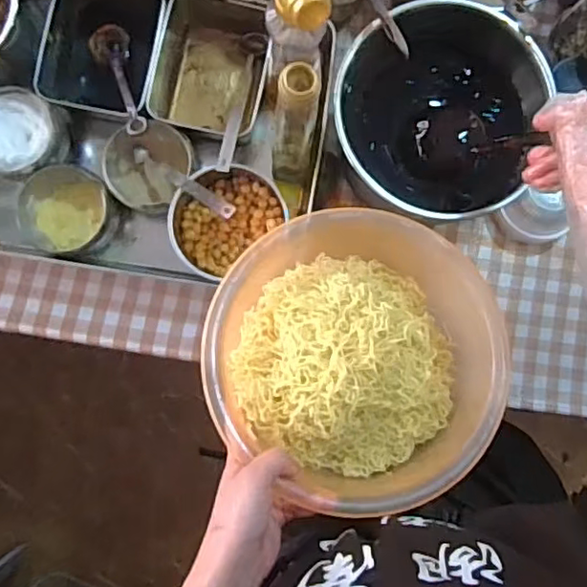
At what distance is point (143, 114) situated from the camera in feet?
1.878

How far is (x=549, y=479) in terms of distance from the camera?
2.283 ft

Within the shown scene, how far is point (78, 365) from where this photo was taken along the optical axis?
4.397 feet

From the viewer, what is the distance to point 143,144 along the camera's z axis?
0.617 metres

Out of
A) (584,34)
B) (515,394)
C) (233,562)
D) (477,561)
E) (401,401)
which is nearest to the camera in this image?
(477,561)

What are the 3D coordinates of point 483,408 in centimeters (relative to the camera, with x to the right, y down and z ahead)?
(15.4, 9.2, 47.9)

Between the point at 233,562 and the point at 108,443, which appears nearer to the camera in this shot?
the point at 233,562

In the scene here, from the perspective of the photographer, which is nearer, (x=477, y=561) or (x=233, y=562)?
(x=477, y=561)

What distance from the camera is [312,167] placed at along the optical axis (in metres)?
0.586

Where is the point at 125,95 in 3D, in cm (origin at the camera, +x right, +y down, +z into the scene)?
(-15.7, -18.9, 57.8)

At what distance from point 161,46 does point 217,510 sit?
0.421m

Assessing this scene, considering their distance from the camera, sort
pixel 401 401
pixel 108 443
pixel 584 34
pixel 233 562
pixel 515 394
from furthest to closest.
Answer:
1. pixel 108 443
2. pixel 515 394
3. pixel 584 34
4. pixel 401 401
5. pixel 233 562

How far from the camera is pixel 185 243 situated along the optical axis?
1.961ft

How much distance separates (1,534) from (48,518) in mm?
92

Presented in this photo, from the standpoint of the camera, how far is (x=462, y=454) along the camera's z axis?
469 mm

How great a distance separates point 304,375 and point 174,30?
38.4 cm

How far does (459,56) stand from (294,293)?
0.274 metres

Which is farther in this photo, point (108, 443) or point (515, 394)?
point (108, 443)

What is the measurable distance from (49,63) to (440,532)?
0.529 meters

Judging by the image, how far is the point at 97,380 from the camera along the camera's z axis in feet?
4.414

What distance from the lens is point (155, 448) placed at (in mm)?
1348

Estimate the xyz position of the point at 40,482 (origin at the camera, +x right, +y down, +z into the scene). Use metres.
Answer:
(-0.514, 0.385, 1.310)

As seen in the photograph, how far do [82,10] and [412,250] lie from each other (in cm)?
41.4
